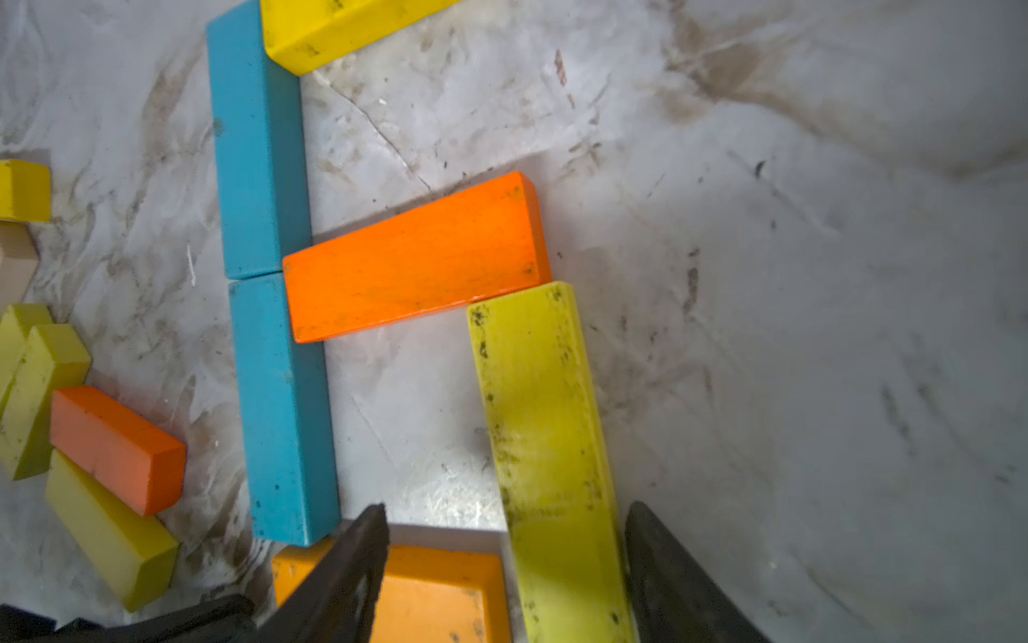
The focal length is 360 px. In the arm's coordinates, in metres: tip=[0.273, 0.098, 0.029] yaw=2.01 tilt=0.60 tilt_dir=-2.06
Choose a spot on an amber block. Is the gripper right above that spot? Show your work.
Amber block: pixel (434, 589)
Going straight down, the gripper lands at: (511, 520)
Error right in the image ~ -0.025 m
Error up in the image ~ -0.025 m
Image right, in the arm's axes = (cos(yaw), sin(yaw)) = (cos(2.01), sin(2.01)) = (-0.425, 0.905)
Image up, in the arm's axes = (-sin(yaw), cos(yaw)) = (-0.905, -0.425)
Move = error right * image right + error up * image up = -0.025 * (-0.425, 0.905) + (-0.025) * (-0.905, -0.425) = (0.033, -0.012) m
Goal = tip + move = (0.273, 0.098) + (0.033, -0.012) = (0.306, 0.086) m
Length of the move = sqrt(0.033**2 + (-0.012)**2) = 0.035 m
Lined up (within 0.02 m)? 0.035 >= 0.02, so no
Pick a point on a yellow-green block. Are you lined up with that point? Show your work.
Yellow-green block: pixel (539, 401)
Going straight down, the gripper lands at: (511, 520)
Error right in the image ~ 0.008 m
Error up in the image ~ 0.032 m
Image right, in the arm's axes = (cos(yaw), sin(yaw)) = (cos(2.01), sin(2.01)) = (-0.425, 0.905)
Image up, in the arm's axes = (-sin(yaw), cos(yaw)) = (-0.905, -0.425)
Move = error right * image right + error up * image up = 0.008 * (-0.425, 0.905) + 0.032 * (-0.905, -0.425) = (-0.032, -0.006) m
Goal = tip + move = (0.273, 0.098) + (-0.032, -0.006) = (0.241, 0.092) m
Length of the move = sqrt((-0.032)**2 + (-0.006)**2) = 0.033 m
Lined up (within 0.02 m)? 0.033 >= 0.02, so no
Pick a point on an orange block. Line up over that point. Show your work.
Orange block: pixel (417, 261)
Going straight down, the gripper lands at: (511, 520)
Error right in the image ~ -0.028 m
Error up in the image ~ 0.066 m
Image right, in the arm's axes = (cos(yaw), sin(yaw)) = (cos(2.01), sin(2.01)) = (-0.425, 0.905)
Image up, in the arm's axes = (-sin(yaw), cos(yaw)) = (-0.905, -0.425)
Move = error right * image right + error up * image up = -0.028 * (-0.425, 0.905) + 0.066 * (-0.905, -0.425) = (-0.048, -0.053) m
Goal = tip + move = (0.273, 0.098) + (-0.048, -0.053) = (0.225, 0.045) m
Length of the move = sqrt((-0.048)**2 + (-0.053)**2) = 0.072 m
Already lined up (within 0.02 m)? 0.072 >= 0.02, so no
